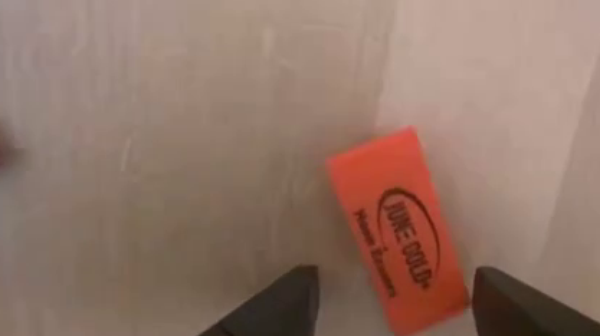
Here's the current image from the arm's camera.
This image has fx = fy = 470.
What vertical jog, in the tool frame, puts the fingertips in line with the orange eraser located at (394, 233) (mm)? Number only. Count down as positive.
-19
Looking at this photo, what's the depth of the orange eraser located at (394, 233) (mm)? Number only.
99
